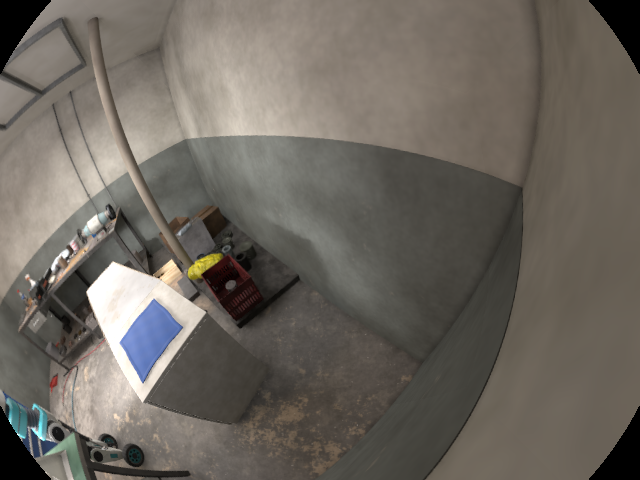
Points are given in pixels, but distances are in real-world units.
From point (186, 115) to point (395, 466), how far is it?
9.402ft

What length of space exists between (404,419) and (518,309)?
0.396 metres

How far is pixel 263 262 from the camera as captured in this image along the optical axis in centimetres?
202.3

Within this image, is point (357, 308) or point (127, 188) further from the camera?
point (127, 188)

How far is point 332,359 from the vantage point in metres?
1.305

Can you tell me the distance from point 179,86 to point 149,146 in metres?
0.962

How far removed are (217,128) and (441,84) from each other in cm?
158.6

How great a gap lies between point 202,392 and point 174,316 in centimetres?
40.0

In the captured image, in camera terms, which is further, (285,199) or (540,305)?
(285,199)

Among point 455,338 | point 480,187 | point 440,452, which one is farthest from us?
point 455,338

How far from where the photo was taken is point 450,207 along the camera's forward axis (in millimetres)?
548

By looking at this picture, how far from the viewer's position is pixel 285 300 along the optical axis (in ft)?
5.707

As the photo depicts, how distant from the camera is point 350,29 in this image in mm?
404

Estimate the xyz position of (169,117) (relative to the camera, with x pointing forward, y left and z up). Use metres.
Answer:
(2.057, 1.986, 1.617)

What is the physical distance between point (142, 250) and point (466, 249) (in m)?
3.512

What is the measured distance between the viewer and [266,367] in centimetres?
125.5

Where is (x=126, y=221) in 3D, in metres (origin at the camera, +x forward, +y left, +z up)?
(2.105, 2.617, 0.250)

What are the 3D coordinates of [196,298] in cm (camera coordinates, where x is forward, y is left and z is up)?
(186.5, 122.8, -58.2)

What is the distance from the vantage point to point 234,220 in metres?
2.503

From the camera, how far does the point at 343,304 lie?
59.55 inches

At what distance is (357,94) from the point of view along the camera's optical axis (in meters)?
0.547

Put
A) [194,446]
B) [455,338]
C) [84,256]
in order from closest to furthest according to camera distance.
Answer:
1. [455,338]
2. [194,446]
3. [84,256]
